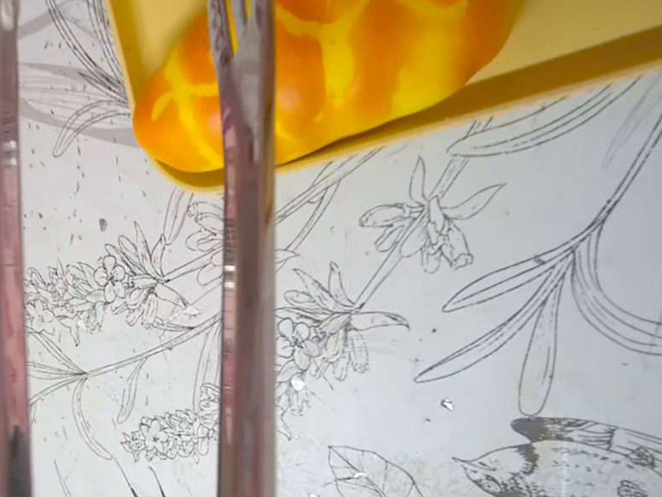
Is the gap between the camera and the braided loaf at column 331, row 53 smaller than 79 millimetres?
No.

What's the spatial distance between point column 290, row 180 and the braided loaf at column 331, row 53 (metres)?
The distance is about 0.061 metres.

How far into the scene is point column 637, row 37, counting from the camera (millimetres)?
Estimated at 204 millimetres.

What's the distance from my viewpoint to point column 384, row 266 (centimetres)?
Its depth is about 24.1 centimetres.

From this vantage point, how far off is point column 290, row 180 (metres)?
About 0.244 metres from the camera.

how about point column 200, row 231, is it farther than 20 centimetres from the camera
Yes.

